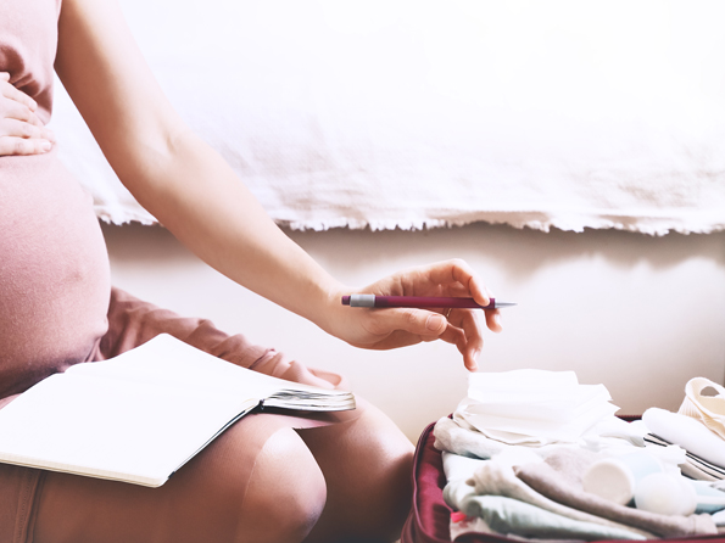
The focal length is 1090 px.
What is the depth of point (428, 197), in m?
1.176
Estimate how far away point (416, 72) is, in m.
1.227
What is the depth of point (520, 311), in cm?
120.1
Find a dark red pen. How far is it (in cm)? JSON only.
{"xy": [422, 302], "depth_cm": 80.2}
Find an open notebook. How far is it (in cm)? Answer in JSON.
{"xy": [134, 412], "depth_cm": 75.7}
